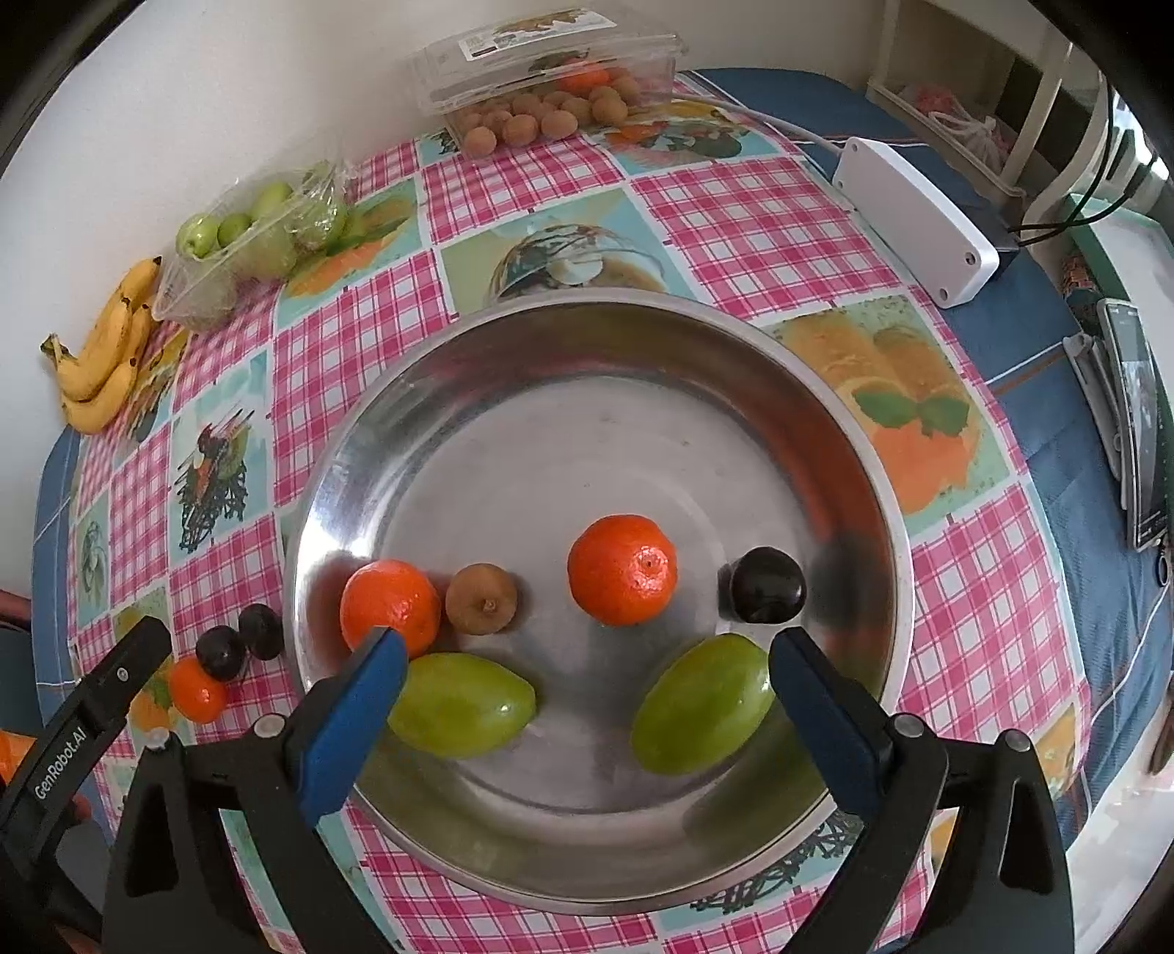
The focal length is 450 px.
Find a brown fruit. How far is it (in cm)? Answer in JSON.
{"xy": [483, 594], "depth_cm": 15.3}
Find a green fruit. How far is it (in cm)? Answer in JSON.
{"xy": [711, 700], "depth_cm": 12.6}
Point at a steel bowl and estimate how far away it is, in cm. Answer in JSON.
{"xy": [544, 415], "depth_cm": 19.1}
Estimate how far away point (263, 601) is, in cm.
19.0
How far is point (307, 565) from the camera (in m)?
0.160
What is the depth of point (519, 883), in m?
0.117
